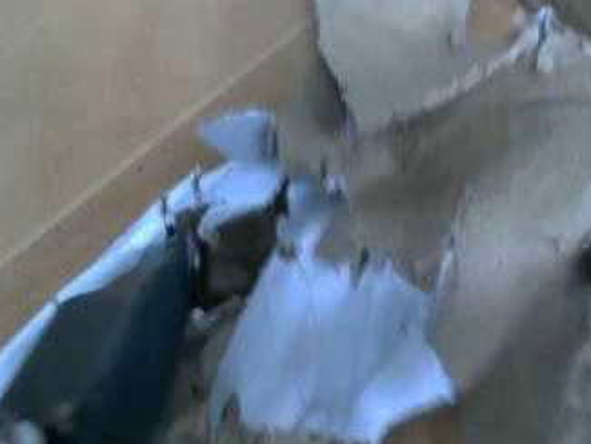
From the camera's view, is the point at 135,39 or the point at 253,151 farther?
the point at 135,39

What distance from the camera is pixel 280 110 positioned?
0.555 feet

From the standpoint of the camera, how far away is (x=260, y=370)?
4.94 inches

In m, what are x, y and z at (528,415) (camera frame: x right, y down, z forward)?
(0.052, 0.032, 0.124)

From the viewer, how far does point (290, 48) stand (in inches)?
6.92

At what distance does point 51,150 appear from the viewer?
177mm

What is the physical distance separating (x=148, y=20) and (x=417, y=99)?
0.295ft

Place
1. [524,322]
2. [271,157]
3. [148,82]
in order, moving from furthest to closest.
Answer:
[148,82] → [271,157] → [524,322]

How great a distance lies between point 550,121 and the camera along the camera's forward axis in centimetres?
13.0

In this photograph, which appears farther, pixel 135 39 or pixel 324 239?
pixel 135 39

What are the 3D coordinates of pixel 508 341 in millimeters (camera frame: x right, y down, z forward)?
(47, 20, 124)

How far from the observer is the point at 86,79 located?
0.598 ft

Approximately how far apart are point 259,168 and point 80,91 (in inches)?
2.62

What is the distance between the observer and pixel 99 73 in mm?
182

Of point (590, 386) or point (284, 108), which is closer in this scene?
point (590, 386)

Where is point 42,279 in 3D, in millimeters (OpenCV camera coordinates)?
(-70, 12, 166)

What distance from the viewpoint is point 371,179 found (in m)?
0.14

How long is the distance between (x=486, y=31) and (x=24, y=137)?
0.14 meters

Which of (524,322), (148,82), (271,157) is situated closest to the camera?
(524,322)

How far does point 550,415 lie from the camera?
12.4cm

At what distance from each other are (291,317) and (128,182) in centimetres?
6.9

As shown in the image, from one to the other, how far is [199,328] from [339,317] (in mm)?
34

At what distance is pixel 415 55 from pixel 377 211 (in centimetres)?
3.7
